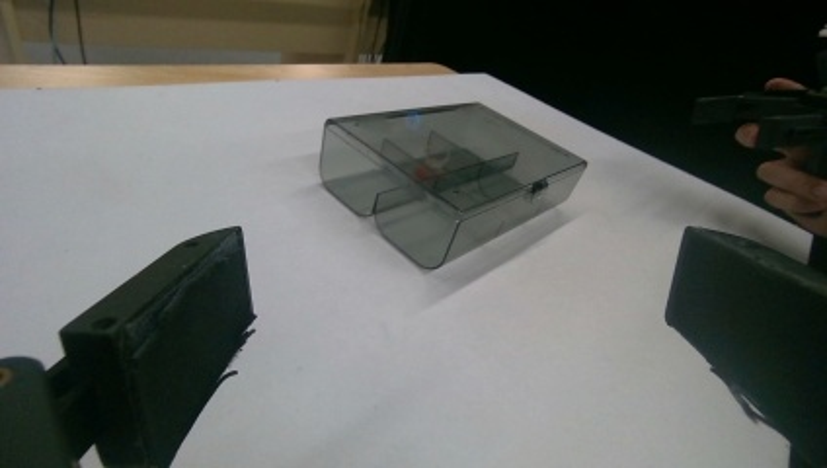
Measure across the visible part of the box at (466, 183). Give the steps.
True size ≈ 19.6 cm
Endpoints: (336, 197), (581, 172)
Size in pixels = sqrt((581 - 336)^2 + (197 - 172)^2) = 246 px
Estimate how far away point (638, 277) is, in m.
0.324
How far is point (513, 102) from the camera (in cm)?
62.3
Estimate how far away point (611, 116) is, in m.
1.006
